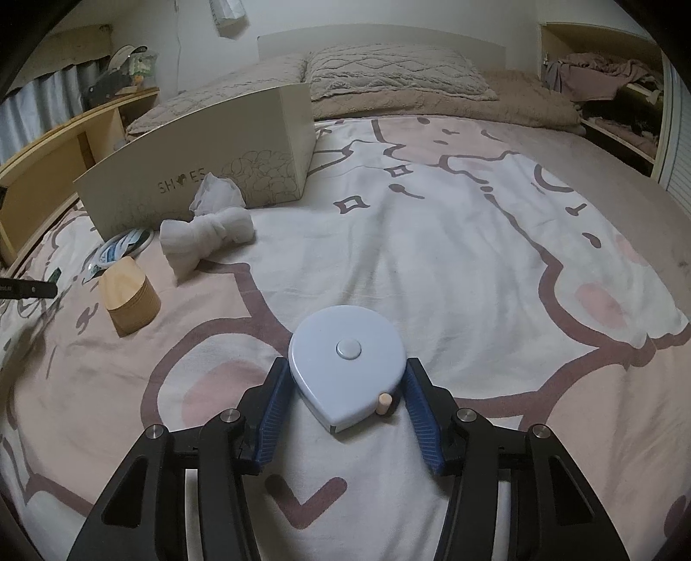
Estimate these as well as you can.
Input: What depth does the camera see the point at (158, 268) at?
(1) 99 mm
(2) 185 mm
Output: (2) 185 mm
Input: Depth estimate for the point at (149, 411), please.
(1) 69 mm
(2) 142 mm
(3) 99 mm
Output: (3) 99 mm
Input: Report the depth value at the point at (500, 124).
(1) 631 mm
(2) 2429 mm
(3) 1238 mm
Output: (1) 631 mm
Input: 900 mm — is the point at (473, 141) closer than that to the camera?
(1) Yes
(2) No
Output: (1) Yes
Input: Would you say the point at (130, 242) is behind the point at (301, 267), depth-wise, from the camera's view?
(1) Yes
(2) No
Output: (1) Yes
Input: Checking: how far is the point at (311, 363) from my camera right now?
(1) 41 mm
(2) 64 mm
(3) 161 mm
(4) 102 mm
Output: (4) 102 mm
